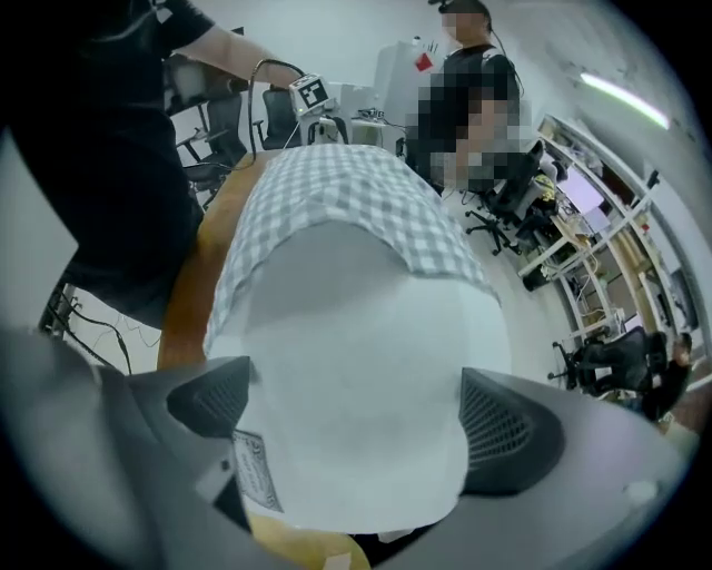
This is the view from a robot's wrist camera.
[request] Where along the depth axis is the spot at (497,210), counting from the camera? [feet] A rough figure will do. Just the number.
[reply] 4
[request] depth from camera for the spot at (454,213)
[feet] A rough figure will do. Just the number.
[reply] 6
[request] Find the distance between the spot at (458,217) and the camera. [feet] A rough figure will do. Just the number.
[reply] 6
